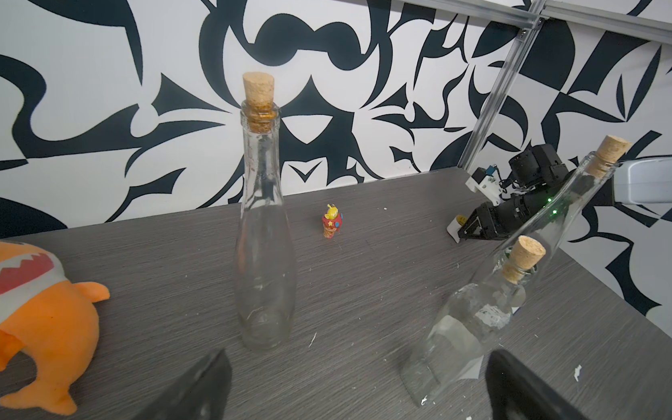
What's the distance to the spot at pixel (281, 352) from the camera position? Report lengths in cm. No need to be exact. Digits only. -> 39
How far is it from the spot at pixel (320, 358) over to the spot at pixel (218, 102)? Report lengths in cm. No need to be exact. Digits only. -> 44
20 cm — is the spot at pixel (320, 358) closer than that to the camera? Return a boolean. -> False
